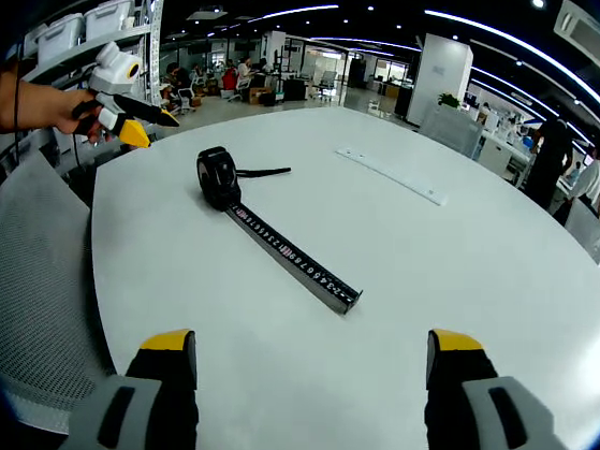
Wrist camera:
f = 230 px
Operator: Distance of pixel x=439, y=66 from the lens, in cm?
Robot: 275.1
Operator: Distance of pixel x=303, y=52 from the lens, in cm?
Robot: 445.3
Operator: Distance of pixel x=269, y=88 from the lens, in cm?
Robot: 397.0
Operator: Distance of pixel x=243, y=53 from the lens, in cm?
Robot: 480.0
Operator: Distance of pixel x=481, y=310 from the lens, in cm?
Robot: 21.9
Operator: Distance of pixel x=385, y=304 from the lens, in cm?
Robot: 23.4
